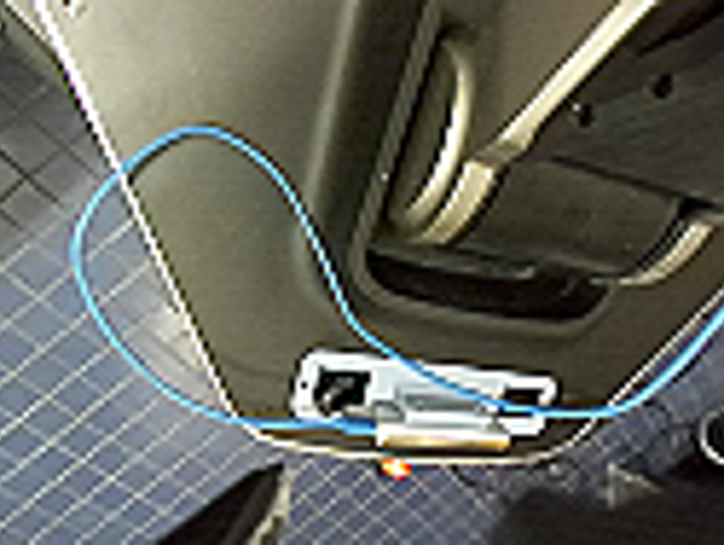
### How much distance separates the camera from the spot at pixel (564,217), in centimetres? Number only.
27.2

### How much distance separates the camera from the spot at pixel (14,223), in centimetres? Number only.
60.9

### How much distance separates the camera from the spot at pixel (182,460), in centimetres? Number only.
80.2

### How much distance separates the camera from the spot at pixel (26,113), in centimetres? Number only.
58.7

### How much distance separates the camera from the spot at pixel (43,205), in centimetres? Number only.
62.0

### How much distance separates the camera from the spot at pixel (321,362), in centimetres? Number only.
36.9

